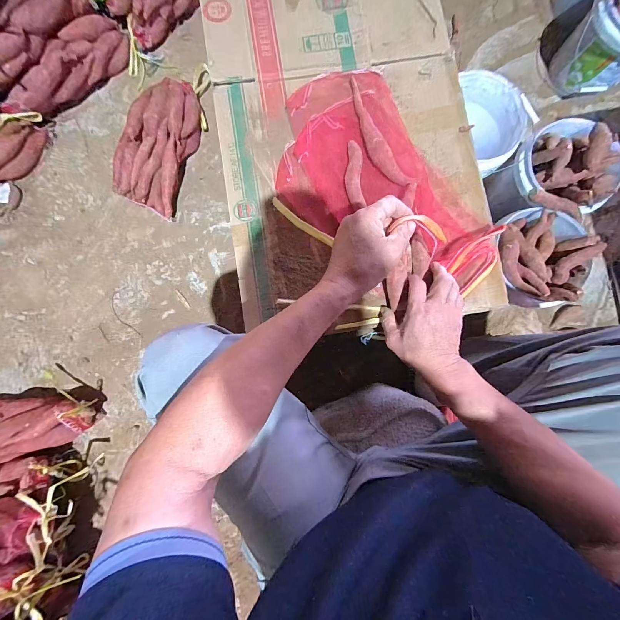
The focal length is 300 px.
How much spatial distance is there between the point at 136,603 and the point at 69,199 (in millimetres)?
1029

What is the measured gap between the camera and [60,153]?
0.87 metres

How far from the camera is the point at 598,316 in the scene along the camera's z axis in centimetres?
81.0

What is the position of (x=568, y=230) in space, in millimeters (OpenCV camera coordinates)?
(552, -170, 630)

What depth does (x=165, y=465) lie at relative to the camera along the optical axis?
0.761 feet

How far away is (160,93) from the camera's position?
755 millimetres

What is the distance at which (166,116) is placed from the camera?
75.1 cm

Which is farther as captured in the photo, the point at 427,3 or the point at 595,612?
the point at 427,3

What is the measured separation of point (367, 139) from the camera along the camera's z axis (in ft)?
1.64

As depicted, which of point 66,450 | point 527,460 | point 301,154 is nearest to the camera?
point 527,460

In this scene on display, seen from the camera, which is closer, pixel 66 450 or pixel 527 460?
pixel 527 460

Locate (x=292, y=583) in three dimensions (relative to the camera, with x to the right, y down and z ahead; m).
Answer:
(-0.014, 0.209, 0.225)

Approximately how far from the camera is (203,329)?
1.117ft

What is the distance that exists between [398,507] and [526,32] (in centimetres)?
134.3

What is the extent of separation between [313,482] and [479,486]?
199 mm

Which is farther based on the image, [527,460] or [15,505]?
[15,505]

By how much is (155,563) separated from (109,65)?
1190mm

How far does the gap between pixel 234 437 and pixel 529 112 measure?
853 mm

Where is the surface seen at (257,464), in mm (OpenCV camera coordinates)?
(-59, 174, 331)

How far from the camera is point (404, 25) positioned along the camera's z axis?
542mm

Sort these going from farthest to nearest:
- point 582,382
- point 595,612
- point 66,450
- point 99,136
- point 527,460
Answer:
1. point 99,136
2. point 66,450
3. point 582,382
4. point 527,460
5. point 595,612

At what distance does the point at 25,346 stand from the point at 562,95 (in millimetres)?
1709

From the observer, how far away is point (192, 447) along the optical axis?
24.0 centimetres
